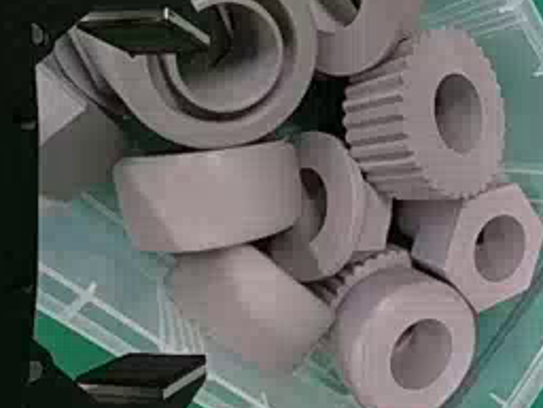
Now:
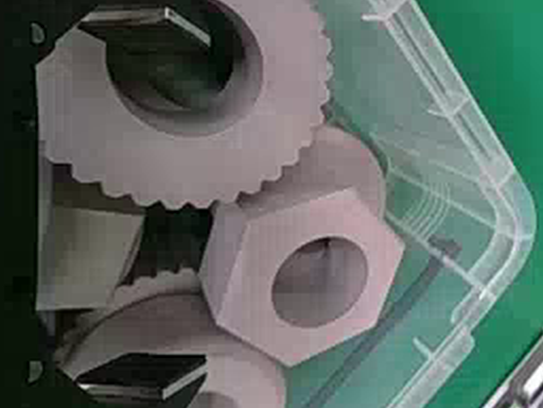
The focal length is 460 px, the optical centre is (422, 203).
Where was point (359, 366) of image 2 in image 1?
[520, 319]
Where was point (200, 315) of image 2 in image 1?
[424, 274]
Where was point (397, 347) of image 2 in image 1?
out of view
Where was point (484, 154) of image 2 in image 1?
out of view
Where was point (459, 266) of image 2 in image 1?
out of view
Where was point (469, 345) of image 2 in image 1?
out of view
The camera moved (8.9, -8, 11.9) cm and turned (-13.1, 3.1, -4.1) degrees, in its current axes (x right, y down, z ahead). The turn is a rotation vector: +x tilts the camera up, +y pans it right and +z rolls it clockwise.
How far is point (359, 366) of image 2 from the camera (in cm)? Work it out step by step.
In image 1: (520, 319)
Lens distortion: small
With the camera's turn undone = (520, 319) rotated by (13.1, -3.1, 4.1) degrees = (487, 216)
Parallax in y = 216 - 366 = -150 px
Pixels from centre = 216 - 203 = 13 px
Depth = (focal length * move down - pixels from centre * move ahead) / parallax = (460 * (-8) - 13 * 11.9) / (-150) = (-3680 - 154.7) / (-150) = -3834.7 / (-150) = 25.6 cm
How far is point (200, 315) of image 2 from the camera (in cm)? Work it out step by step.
In image 1: (424, 274)
Lens distortion: small
With the camera's turn undone = (424, 274) rotated by (13.1, -3.1, 4.1) degrees = (398, 167)
Parallax in x = 398 - 200 = 198 px
Pixels from centre = 398 - 422 = -24 px
Depth = (focal length * move right - pixels from centre * move ahead) / parallax = (460 * 8.9 - (-24) * 11.9) / 198 = (4094 - (-285.6)) / 198 = 4379.6 / 198 = 22.1 cm
